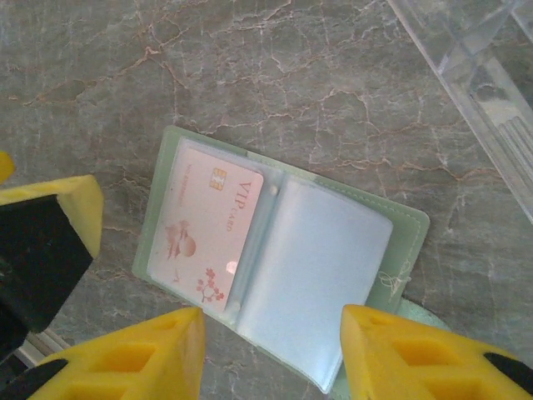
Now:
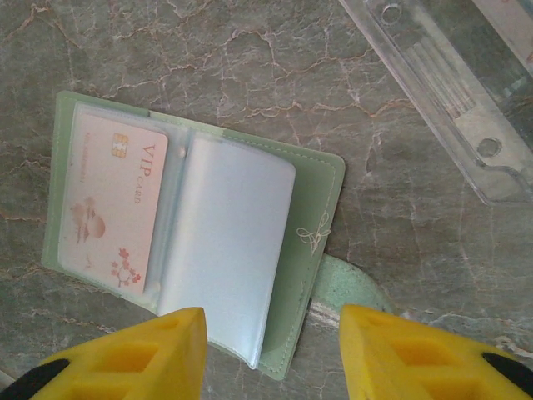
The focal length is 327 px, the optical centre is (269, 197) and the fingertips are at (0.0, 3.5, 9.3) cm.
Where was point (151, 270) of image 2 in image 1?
[234, 291]
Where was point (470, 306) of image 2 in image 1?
out of view
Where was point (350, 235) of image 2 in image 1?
[426, 283]
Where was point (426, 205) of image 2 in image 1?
[505, 265]
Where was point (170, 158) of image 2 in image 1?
[263, 195]
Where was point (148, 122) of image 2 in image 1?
[246, 162]
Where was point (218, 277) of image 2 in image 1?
[299, 307]
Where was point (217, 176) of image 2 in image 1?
[308, 217]
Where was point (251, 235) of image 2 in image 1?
[336, 274]
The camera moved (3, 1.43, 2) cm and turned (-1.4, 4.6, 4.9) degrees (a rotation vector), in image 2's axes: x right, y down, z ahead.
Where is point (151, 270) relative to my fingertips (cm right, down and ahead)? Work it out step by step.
In image 1: (234, 291)
Lens distortion: small
With the camera's turn undone = (234, 291) rotated by (1.4, -4.6, -4.9) degrees = (215, 287)
Disparity in x = 215 - 151 = 64 px
Pixels from centre = 215 - 269 = -54 px
Depth = (focal length × move right - pixels from centre × move ahead) / disparity = (327 × 3 - (-54) × 2) / 64 = (981 - (-108)) / 64 = 1089 / 64 = 17.0 cm
Right of the camera = (x - centre x) × depth / focal length = (151 - 269) × 17.0 / 327 = -6.1 cm
Down from the camera = (y - centre y) × depth / focal length = (270 - 197) × 17.0 / 327 = 3.8 cm
Offset = (right, down, depth) - fingertips = (-6.1, 3.8, 17.0) - (0.0, 3.5, 9.3) = (-6.1, 0.3, 7.7) cm
Would closing now pinch that exact spot? no
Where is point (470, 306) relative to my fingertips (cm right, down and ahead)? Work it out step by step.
In image 1: out of view, so can't triangulate
Estimated depth ≈ 12.4 cm
Right of the camera = (x - centre x) × depth / focal length = (470 - 269) × 12.4 / 327 = 7.6 cm
Down from the camera = (y - centre y) × depth / focal length = (306 - 197) × 12.4 / 327 = 4.1 cm
Offset = (right, down, depth) - fingertips = (7.6, 4.1, 12.4) - (0.0, 3.5, 9.3) = (7.6, 0.6, 3.1) cm
Would closing now pinch that exact spot? no
